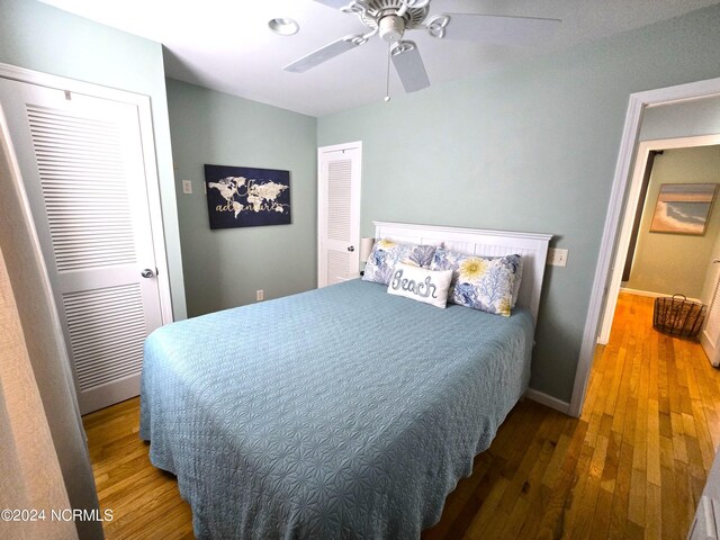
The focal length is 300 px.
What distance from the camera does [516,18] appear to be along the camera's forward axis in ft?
3.63

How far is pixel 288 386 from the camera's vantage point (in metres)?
1.17

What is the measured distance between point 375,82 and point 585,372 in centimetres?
267

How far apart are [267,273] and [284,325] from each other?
181 centimetres

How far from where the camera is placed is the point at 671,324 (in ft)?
11.0

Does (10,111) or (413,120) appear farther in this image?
(413,120)

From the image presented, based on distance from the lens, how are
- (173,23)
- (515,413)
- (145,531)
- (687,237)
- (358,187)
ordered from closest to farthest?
(145,531) < (173,23) < (515,413) < (358,187) < (687,237)

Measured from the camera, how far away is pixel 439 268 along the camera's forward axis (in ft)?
7.37

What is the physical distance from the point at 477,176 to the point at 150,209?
7.86 feet

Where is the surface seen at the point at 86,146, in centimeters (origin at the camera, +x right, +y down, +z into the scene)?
(-164, -74, 178)

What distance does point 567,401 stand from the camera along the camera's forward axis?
7.02ft

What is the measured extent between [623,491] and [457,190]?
6.92ft

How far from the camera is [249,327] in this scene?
5.47ft

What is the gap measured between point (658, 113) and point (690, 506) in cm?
303

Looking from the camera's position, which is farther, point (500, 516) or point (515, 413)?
point (515, 413)

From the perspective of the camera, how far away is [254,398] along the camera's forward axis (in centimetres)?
109

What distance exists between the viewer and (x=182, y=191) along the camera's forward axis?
8.64 ft

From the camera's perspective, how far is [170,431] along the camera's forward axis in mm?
1266

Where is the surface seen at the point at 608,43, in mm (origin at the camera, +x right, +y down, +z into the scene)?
(1440, -1316, 1732)

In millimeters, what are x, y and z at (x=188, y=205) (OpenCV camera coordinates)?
(-1541, -581, 2680)

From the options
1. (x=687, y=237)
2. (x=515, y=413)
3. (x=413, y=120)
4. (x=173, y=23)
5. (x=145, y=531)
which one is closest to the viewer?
(x=145, y=531)

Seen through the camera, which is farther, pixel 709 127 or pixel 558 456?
pixel 709 127

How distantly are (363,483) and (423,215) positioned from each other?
2.27m
